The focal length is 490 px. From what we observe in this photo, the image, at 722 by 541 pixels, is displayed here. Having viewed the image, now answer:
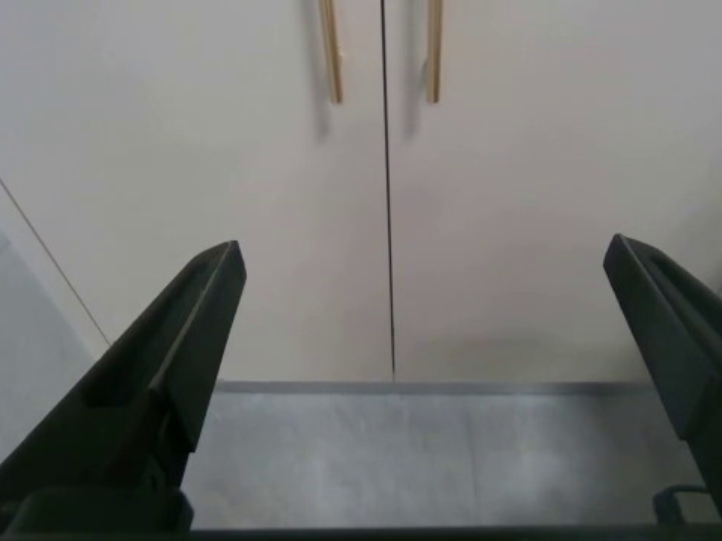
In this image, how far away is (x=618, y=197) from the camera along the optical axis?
0.429 m

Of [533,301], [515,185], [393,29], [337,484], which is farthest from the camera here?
[337,484]

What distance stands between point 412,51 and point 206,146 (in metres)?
0.182

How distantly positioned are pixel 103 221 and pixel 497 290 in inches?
15.40

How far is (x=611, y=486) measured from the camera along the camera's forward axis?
0.632 metres

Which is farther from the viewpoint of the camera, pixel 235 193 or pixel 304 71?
pixel 235 193

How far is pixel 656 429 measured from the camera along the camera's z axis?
26.61 inches

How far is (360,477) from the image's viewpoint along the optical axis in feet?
2.177

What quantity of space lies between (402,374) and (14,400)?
0.427m

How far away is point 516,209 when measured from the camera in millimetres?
440

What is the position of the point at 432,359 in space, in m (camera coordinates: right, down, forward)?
(0.087, 0.109, 0.591)

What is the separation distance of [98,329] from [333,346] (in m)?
0.273

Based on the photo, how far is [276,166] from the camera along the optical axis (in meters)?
0.418

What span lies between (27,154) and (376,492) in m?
0.544

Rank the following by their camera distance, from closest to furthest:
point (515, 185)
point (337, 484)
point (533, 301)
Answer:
point (515, 185), point (533, 301), point (337, 484)

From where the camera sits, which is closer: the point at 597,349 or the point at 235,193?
the point at 235,193

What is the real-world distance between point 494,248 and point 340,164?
0.172 metres

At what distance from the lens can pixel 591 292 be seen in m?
0.512

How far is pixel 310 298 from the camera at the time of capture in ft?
1.713

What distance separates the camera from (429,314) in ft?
1.760

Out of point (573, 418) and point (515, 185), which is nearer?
point (515, 185)

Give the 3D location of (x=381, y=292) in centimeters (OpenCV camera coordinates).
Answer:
(2.2, 2.3, 51.4)

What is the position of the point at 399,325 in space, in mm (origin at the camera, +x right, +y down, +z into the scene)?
(44, 61, 548)
